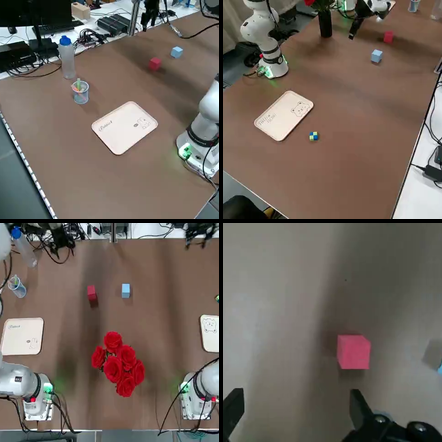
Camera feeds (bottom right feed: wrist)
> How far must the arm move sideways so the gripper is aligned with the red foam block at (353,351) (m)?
0.10 metres to the right.
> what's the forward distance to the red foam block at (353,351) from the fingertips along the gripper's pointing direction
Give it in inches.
9 inches.
